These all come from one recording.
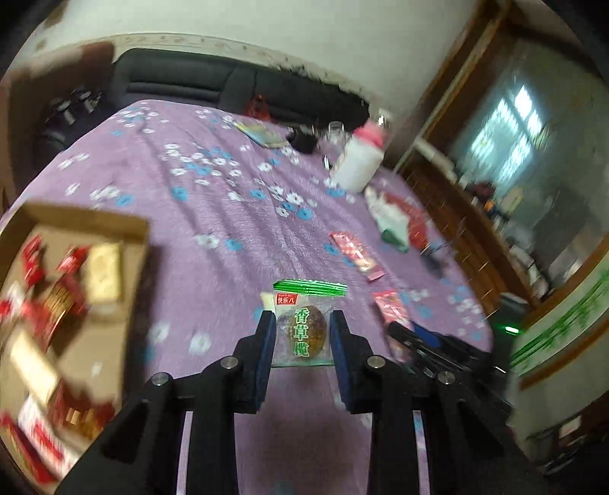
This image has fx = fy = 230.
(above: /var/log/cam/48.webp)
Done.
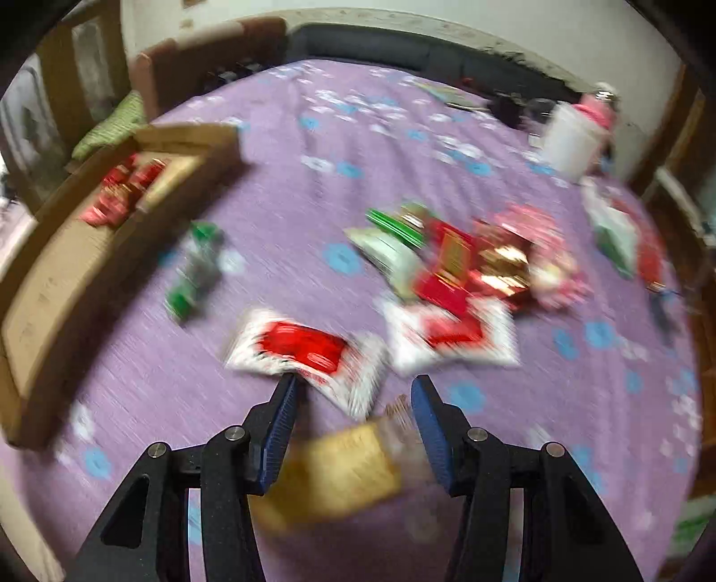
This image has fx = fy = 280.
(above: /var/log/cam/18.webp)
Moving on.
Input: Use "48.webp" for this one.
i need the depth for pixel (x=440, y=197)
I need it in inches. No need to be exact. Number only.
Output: 43
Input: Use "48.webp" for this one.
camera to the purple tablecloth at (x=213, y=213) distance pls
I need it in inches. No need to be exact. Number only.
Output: 11
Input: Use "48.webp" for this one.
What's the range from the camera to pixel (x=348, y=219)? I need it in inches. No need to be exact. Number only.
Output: 15
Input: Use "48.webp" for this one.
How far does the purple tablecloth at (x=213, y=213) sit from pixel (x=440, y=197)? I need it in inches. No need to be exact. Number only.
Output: 47
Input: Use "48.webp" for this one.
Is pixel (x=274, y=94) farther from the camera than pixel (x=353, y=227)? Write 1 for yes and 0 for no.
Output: 1
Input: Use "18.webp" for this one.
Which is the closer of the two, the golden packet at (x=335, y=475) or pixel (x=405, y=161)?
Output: golden packet at (x=335, y=475)
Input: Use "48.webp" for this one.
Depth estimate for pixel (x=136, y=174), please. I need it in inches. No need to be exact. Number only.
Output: 10
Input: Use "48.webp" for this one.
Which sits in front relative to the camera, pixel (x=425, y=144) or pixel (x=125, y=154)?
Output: pixel (x=125, y=154)
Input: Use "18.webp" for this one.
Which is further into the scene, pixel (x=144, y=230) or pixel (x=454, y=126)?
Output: pixel (x=454, y=126)
